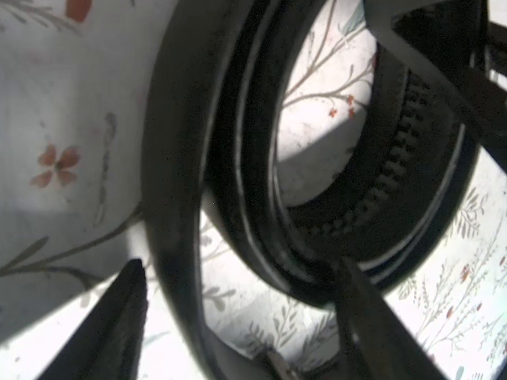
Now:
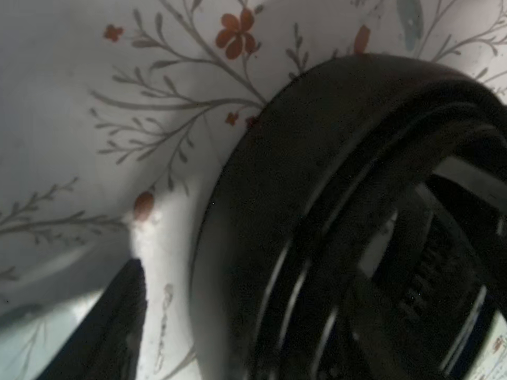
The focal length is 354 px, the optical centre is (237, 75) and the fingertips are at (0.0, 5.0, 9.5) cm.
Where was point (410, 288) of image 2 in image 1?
[388, 161]
